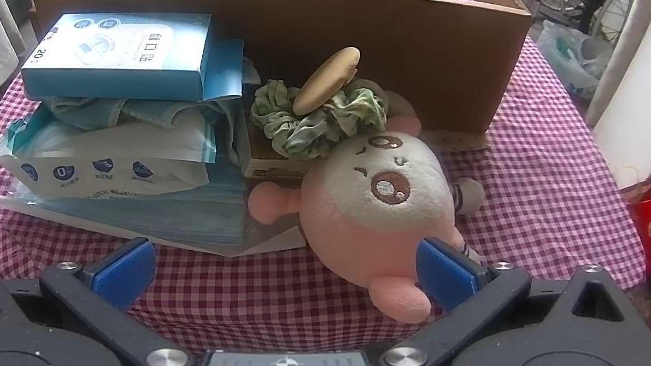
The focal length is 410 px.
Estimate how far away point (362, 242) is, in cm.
19.0
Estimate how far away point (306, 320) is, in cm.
21.5
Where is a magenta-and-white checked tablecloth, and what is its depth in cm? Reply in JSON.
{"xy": [537, 187], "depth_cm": 27.9}
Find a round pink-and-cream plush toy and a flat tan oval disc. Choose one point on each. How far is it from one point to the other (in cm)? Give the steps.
Round pink-and-cream plush toy: pixel (375, 198), depth ≈ 19.0 cm
Flat tan oval disc: pixel (326, 80), depth ≈ 21.6 cm
Gap in the image plane ≈ 6.3 cm
Depth gap = 21.6 - 19.0 = 2.6 cm
Straight-line distance = √(gap in the image plane² + depth gap²) = √(6.3² + 2.6²) = 6.8 cm
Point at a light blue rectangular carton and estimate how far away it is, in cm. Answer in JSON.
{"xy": [121, 58], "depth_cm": 20.7}
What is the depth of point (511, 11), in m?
0.236
